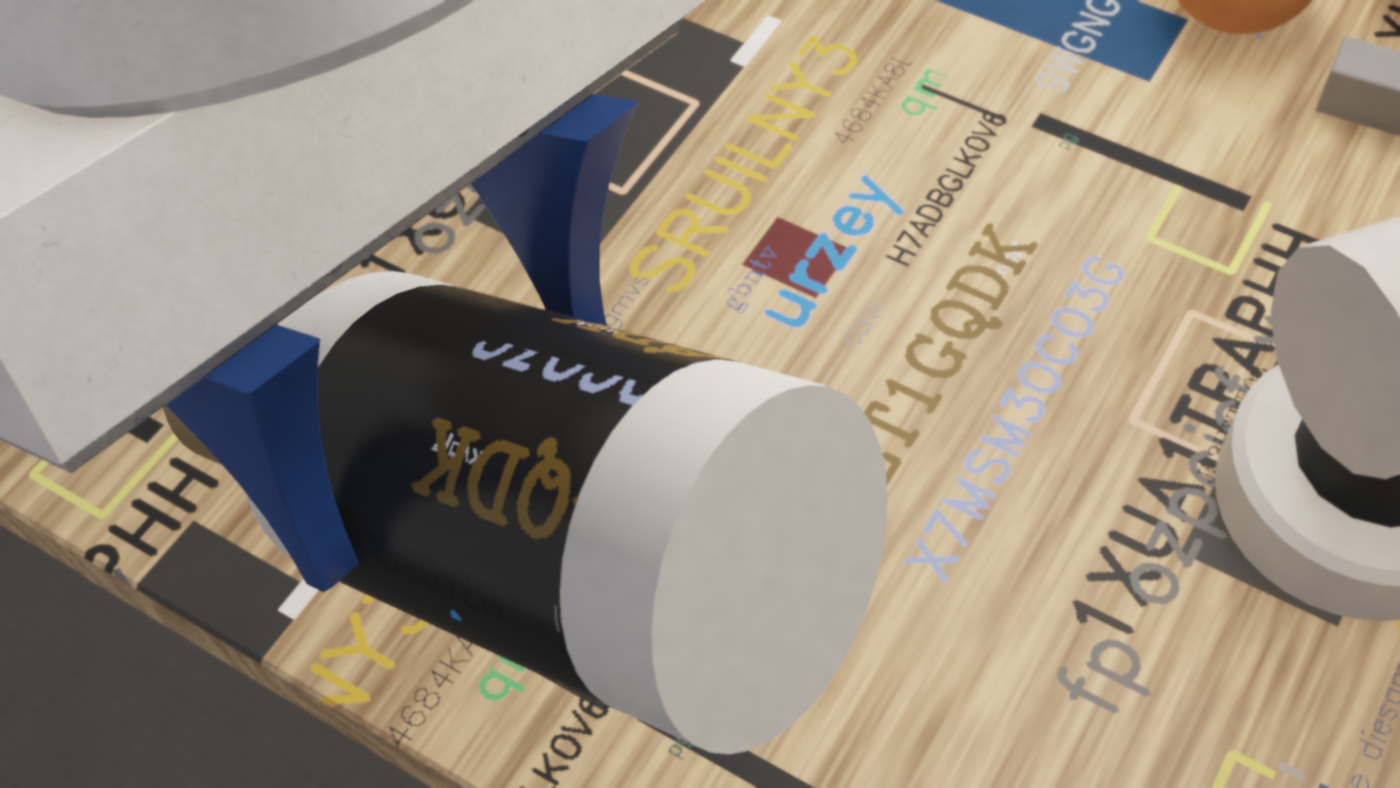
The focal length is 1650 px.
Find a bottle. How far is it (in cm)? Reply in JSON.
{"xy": [597, 502], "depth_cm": 19.8}
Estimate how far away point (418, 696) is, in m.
0.603
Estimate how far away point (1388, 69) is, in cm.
73.5
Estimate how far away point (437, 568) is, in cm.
21.6
